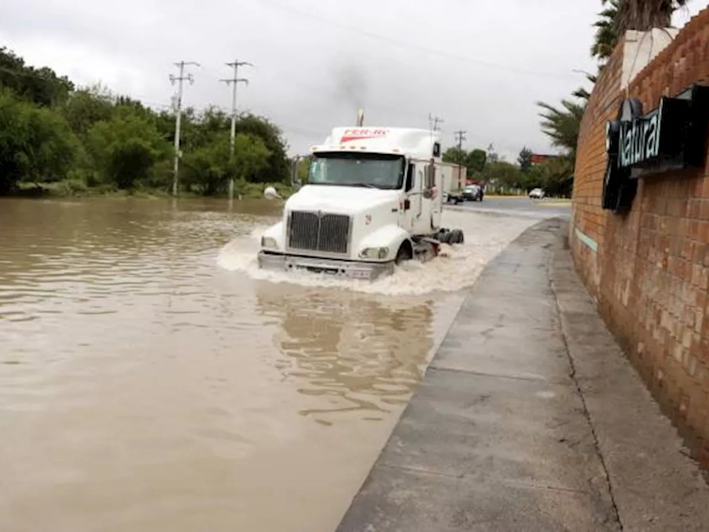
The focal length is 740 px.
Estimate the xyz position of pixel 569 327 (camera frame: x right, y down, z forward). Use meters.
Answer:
(2.43, 0.70, 8.37)

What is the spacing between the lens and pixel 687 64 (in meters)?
5.51

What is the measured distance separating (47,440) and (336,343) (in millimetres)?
3834

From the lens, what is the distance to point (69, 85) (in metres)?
80.0

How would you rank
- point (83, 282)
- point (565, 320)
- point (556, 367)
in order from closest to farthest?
point (556, 367), point (565, 320), point (83, 282)

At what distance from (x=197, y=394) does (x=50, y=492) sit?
195 centimetres

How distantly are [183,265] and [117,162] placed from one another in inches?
1595

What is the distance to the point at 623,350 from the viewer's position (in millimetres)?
7034

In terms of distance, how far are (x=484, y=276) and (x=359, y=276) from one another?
2.36 meters

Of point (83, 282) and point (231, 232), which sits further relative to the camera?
point (231, 232)

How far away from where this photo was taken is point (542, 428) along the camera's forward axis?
16.2 ft

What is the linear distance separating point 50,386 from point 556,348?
15.4 feet

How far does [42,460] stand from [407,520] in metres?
2.37

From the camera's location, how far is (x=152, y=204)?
42.2 metres

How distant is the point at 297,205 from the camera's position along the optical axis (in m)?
13.1

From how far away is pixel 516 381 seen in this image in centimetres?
616

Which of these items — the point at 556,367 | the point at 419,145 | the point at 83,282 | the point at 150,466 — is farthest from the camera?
the point at 419,145

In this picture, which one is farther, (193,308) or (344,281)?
(344,281)

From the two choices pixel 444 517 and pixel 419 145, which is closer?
pixel 444 517

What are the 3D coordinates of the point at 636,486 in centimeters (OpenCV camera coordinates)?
(148, 116, 390)

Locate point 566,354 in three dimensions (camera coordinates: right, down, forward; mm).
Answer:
(2051, 856, 7159)

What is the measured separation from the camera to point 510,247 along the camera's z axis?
1936 centimetres

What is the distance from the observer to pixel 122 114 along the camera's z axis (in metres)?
56.1
